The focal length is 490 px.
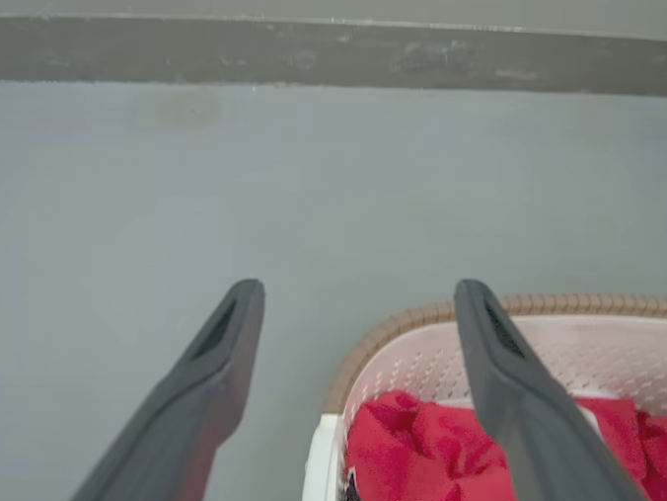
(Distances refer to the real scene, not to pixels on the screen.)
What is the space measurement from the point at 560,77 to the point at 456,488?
43.1 cm

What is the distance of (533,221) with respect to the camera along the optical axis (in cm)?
42.9

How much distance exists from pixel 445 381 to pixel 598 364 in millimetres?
94

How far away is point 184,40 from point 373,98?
0.620 feet

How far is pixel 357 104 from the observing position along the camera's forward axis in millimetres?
490

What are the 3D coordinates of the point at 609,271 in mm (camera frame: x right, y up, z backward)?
(238, -17, -408)

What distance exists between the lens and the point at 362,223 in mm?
422

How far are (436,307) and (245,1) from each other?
1.179 feet

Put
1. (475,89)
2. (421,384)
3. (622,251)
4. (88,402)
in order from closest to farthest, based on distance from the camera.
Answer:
1. (421,384)
2. (88,402)
3. (622,251)
4. (475,89)

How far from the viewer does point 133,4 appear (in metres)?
0.44

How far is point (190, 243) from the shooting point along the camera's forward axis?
409 mm

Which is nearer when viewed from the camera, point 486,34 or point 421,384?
point 421,384

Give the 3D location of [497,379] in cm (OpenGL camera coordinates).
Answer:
(2.5, -2.0, -7.4)

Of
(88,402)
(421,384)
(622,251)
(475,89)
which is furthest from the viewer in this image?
(475,89)

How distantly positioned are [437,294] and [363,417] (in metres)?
0.15

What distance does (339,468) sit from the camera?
0.697 ft

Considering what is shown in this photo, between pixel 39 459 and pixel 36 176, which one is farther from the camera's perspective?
pixel 36 176

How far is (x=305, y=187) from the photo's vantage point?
440 mm

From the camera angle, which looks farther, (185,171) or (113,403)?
(185,171)

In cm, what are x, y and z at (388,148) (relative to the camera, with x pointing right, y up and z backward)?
(5.2, 9.8, -46.4)

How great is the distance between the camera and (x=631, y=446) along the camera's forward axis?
29.4cm

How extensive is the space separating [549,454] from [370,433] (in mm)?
225

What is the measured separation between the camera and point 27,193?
0.43 metres
